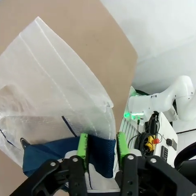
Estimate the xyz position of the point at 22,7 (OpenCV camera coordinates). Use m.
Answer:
(-0.226, -0.262, 0.335)

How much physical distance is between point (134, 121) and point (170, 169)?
2.921ft

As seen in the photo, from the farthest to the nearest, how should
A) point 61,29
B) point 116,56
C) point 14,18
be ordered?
1. point 116,56
2. point 61,29
3. point 14,18

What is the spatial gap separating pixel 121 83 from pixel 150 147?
56.1 cm

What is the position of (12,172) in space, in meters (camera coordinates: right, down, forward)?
(-0.192, 0.160, 0.258)

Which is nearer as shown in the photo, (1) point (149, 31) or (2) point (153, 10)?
(2) point (153, 10)

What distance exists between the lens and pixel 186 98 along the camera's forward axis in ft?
2.184

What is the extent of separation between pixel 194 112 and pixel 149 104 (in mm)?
263

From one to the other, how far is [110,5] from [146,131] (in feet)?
3.478

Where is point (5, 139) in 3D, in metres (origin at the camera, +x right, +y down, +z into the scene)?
(-0.202, 0.088, 0.267)

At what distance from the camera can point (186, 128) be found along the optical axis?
2.053 m

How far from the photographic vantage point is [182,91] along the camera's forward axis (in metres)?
0.679

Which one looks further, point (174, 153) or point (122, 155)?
point (174, 153)

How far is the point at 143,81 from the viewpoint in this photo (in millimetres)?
1721

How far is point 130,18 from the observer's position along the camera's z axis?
1125 millimetres

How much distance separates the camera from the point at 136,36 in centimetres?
125.9

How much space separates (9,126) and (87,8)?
1.762 feet

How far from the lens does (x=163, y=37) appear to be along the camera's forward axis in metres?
1.164

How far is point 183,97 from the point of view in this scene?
67.4 centimetres

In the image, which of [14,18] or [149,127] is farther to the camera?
[149,127]

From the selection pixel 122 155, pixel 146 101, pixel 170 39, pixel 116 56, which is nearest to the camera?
pixel 122 155

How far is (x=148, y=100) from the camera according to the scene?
32.41 inches

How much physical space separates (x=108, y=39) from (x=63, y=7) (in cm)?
24.9
